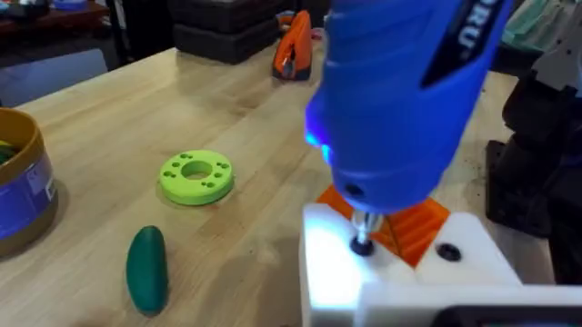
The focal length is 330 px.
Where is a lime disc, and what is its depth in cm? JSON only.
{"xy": [196, 175], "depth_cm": 42.7}
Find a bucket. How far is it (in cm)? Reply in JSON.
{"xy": [23, 185], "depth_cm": 29.4}
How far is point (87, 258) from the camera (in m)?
0.32
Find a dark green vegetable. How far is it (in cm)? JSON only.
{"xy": [145, 267], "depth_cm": 28.6}
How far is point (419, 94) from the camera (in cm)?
10.3
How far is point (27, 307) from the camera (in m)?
0.28
